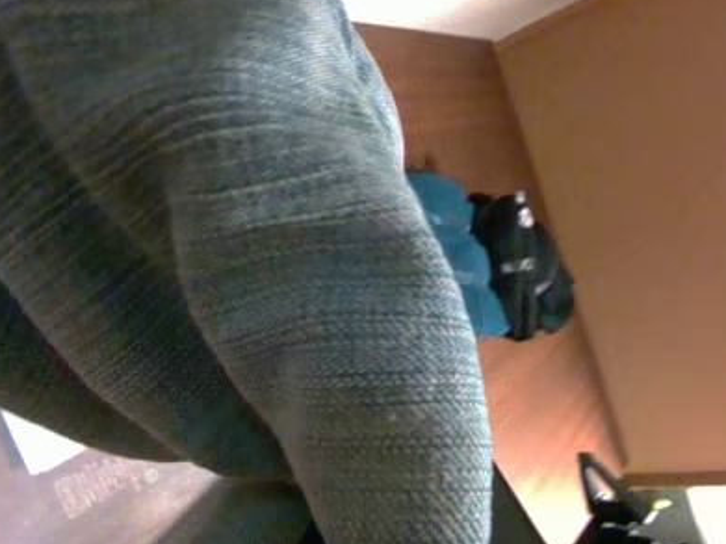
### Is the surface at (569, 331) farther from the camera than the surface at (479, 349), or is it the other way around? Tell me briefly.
Probably the surface at (569, 331).

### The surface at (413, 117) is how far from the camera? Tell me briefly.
78cm, roughly.

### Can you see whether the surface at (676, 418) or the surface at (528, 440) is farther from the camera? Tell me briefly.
The more distant is the surface at (676, 418).

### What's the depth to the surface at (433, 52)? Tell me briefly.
I'd estimate 85cm.

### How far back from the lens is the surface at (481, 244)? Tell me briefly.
75cm.

